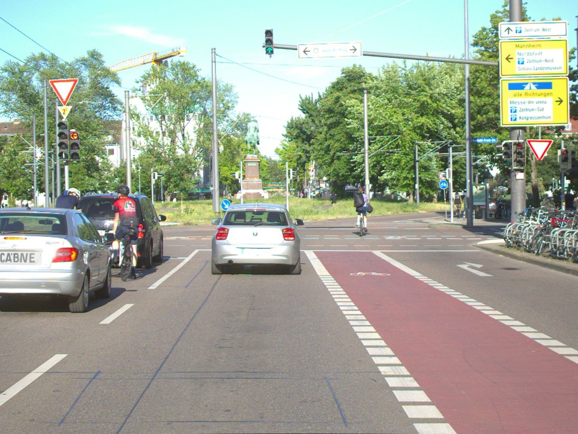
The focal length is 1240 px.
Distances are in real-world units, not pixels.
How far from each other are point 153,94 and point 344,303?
5117cm

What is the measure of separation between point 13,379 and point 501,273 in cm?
1663

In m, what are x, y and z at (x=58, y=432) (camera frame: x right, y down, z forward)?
(-1.52, 1.41, 8.19)

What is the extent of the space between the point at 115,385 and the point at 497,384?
317cm

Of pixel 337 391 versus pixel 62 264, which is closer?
pixel 337 391

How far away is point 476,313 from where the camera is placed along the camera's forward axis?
16.7 metres

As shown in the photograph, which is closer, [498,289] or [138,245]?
[498,289]

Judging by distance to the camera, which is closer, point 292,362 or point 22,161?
point 292,362

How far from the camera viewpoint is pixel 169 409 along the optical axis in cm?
903

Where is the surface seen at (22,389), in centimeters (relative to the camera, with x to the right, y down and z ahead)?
(-214, 137, 995)

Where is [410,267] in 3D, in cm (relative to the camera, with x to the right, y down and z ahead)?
(270, 112, 2738)

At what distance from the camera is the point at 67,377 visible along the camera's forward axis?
1067 cm

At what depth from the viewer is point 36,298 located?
53.9 feet

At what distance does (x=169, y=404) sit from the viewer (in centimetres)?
924

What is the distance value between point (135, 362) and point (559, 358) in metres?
4.11

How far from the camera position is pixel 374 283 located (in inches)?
883

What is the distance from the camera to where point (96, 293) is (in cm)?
1676

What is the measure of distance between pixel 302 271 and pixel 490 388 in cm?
1392

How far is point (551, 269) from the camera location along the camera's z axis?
1060 inches

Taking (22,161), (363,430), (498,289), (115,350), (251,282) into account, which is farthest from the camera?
(22,161)

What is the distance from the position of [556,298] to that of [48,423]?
12583 millimetres

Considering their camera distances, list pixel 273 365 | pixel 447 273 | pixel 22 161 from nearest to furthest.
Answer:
pixel 273 365 → pixel 447 273 → pixel 22 161

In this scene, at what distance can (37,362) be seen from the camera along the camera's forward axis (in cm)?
1160
